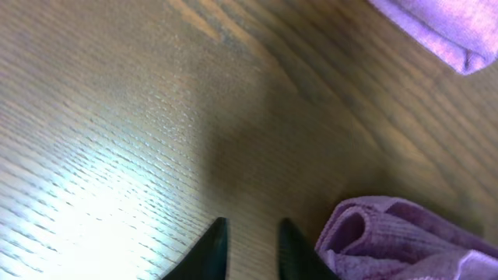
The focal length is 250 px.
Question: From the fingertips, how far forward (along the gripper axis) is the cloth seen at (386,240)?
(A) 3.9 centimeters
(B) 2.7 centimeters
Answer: (A)

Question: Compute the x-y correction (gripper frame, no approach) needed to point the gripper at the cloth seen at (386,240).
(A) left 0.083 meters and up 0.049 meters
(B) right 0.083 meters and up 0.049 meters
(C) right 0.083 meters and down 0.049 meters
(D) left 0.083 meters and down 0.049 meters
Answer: (C)

